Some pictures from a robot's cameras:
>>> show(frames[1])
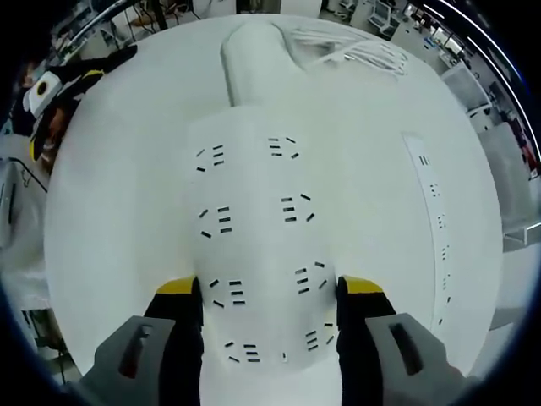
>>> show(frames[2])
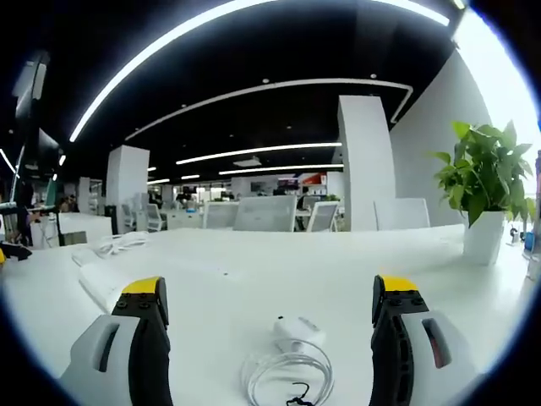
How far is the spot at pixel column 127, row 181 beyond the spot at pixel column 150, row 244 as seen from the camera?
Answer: 3099 mm
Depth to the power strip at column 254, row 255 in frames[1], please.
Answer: 110 mm
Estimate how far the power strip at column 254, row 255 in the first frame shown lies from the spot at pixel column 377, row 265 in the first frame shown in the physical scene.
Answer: 115 mm
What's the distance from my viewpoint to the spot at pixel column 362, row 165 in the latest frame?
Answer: 2299 mm
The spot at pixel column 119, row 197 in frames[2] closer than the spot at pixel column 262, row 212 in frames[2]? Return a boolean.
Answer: false
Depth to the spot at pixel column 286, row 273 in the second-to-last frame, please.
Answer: 109 mm
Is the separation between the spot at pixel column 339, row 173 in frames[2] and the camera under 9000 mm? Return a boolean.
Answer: true
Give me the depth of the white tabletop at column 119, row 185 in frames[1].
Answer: 141 mm
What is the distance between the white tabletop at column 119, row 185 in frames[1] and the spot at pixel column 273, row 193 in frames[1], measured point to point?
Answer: 166 mm
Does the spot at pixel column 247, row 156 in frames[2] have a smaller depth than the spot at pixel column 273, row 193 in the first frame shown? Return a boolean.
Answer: false
